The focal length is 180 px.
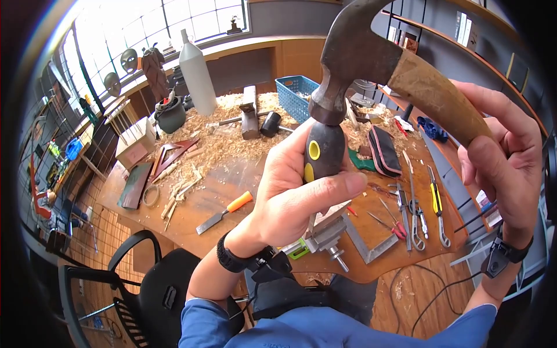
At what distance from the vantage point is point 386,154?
0.527 metres

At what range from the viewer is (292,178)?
0.468 ft

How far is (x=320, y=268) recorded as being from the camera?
40.2 cm

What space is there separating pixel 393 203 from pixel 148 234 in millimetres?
898

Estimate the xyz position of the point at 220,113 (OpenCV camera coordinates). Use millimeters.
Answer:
(-314, -309, 748)

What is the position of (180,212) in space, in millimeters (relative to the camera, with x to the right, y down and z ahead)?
(-347, 106, 490)

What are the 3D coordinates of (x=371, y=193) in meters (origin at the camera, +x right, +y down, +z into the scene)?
(0.266, 0.046, 0.524)

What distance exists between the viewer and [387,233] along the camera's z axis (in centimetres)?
44.5

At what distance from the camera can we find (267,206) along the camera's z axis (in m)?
0.137

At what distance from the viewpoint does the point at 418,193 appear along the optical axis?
1.738ft

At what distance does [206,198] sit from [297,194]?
48.0 centimetres

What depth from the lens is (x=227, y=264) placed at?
19.6 cm

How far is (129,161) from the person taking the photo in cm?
57.8

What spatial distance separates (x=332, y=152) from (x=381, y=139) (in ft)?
1.839

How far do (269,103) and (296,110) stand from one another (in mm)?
168

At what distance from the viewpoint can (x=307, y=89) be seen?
2.375ft

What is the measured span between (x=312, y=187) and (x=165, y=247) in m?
0.796

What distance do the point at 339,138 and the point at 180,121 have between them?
82.3cm
